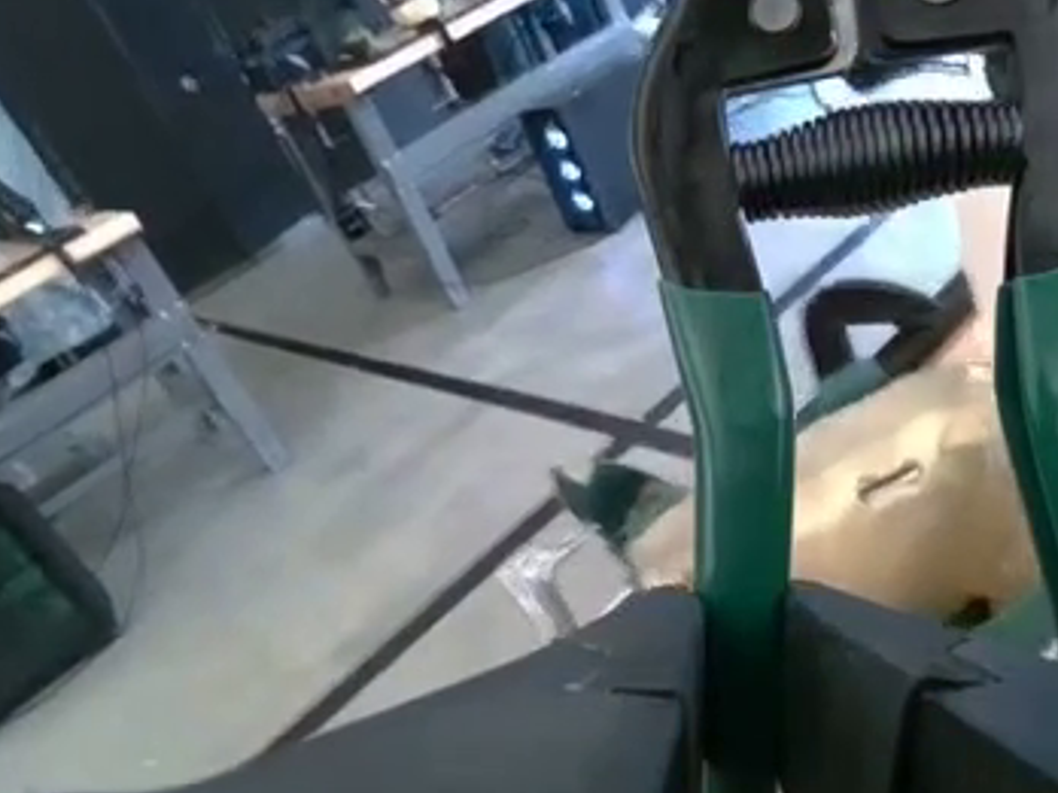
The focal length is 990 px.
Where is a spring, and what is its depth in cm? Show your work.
Position in the image: (880, 156)
Edges: (740, 185), (1020, 129)
Apparent span = √((1020 - 740)² + (185 - 129)²) = 286 px
Physical span ≈ 2.9 cm
Depth = focal length × physical span / apparent span = 990 × 2.9 / 286 = 10.0 cm
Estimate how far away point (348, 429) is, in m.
3.045
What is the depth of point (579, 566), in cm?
34.8
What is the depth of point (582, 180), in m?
3.475
